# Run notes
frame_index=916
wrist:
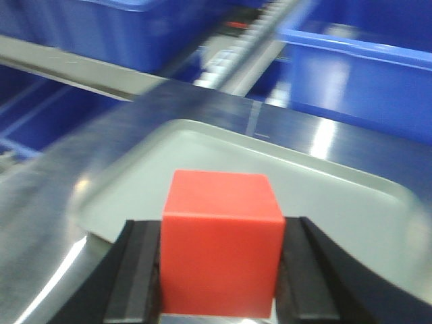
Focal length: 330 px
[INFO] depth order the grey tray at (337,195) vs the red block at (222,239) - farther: the grey tray
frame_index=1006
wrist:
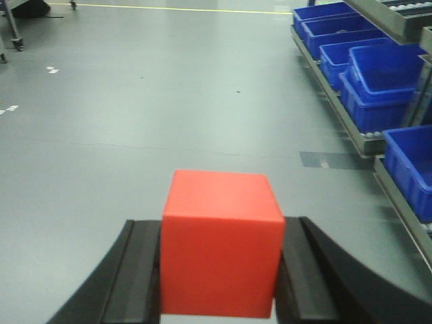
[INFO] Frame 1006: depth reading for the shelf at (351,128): 164.0 centimetres
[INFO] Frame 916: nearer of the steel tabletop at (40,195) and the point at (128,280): the point at (128,280)
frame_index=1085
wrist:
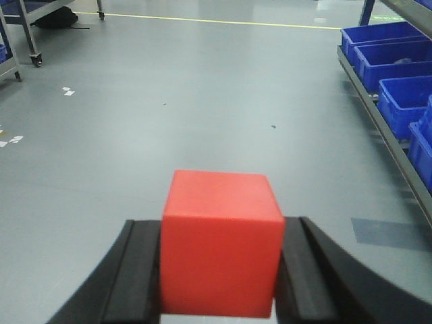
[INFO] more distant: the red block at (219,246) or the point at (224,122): the point at (224,122)
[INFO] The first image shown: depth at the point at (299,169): 45.6 centimetres
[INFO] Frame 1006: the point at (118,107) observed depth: 211.9 centimetres
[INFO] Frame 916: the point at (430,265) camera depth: 33.5 centimetres
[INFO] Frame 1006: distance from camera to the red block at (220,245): 10.0 centimetres
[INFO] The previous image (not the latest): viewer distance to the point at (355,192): 156.4 centimetres
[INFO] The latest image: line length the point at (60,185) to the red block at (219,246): 162.8 centimetres
